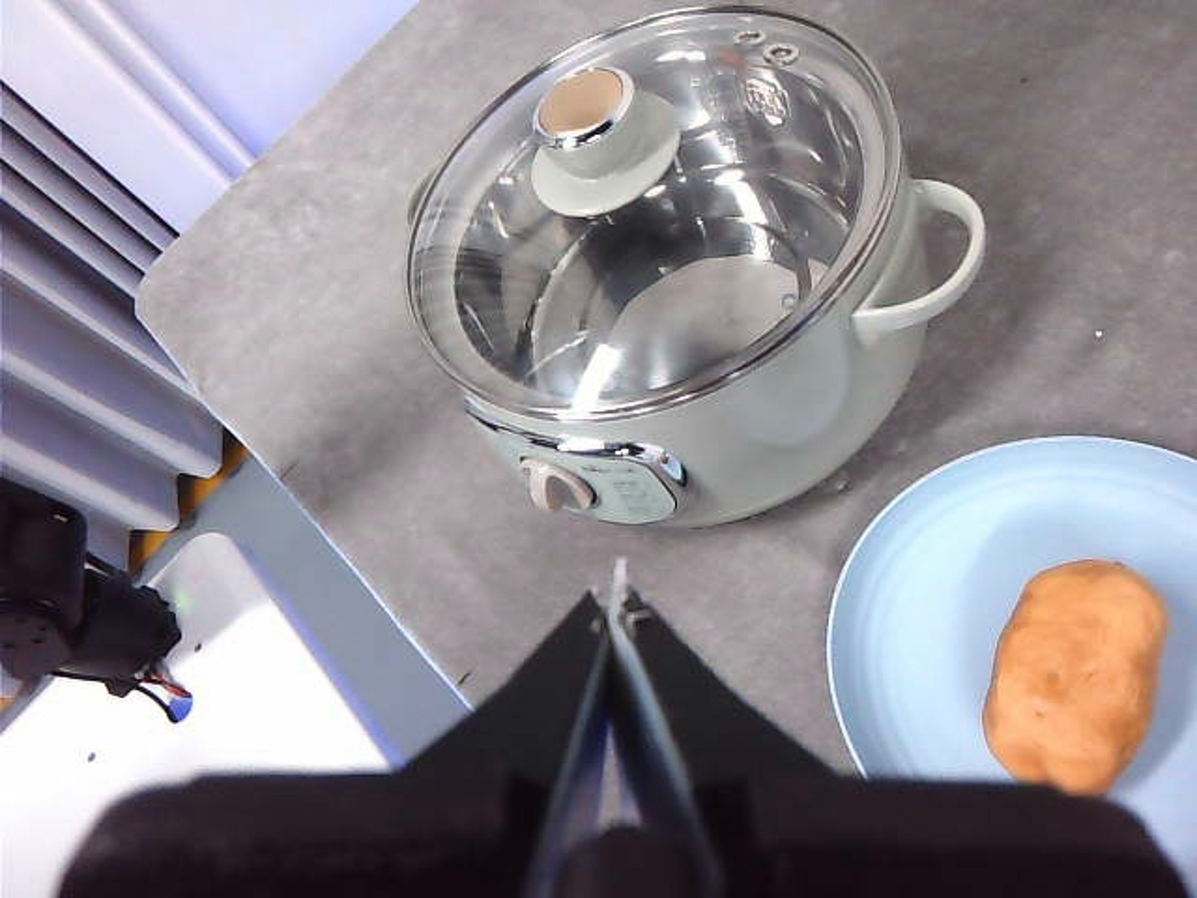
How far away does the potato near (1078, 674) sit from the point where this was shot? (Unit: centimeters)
31.0 cm
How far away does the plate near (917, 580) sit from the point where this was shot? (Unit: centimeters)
39.3 cm
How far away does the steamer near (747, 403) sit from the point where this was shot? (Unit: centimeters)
35.0 cm
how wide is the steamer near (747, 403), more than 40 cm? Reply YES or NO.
NO
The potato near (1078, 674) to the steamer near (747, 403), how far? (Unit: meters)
0.158 m
